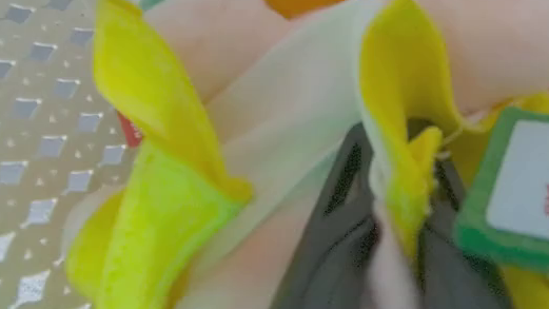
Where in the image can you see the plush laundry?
(496, 19)

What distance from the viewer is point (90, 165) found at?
16.1cm

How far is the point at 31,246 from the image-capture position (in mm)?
140

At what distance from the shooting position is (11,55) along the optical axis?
155mm

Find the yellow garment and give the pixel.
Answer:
(393, 65)

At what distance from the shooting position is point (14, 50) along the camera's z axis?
0.511 ft

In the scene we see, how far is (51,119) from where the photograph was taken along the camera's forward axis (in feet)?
0.515
